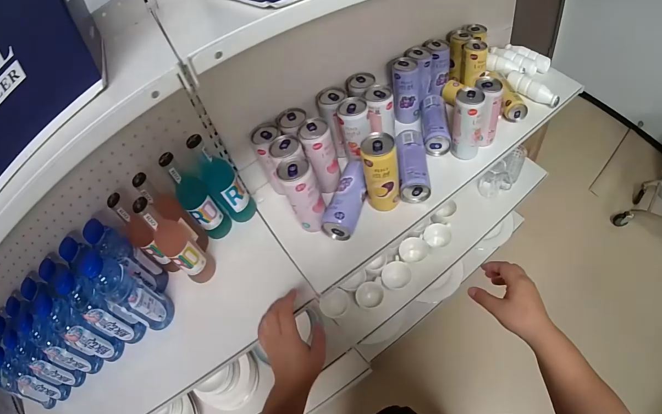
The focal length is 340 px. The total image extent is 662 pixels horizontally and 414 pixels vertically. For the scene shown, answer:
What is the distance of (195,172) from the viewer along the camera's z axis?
22.16 inches

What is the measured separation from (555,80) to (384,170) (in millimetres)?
676

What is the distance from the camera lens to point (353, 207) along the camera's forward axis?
1.850ft

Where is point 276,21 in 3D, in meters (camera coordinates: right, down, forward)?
(-0.044, -0.135, 0.221)

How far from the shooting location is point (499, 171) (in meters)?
0.961

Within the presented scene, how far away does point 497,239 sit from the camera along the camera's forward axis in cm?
128.3

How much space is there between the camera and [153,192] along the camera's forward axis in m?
0.531

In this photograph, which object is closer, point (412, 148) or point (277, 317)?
point (277, 317)

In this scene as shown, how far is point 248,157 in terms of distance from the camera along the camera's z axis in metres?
0.634

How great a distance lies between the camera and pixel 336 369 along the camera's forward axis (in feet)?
3.622

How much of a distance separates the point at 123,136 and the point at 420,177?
0.512 meters

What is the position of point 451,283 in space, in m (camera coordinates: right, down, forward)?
(0.449, 0.292, 1.201)

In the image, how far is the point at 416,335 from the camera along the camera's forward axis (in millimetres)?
1171

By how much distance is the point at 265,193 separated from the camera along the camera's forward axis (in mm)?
693

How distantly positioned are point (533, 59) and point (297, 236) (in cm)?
78.3

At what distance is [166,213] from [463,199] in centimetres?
88.5

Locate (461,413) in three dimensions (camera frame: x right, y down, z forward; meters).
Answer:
(0.497, 0.843, 1.114)

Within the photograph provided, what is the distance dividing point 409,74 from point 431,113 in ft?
0.324

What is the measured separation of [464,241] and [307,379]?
2.876ft
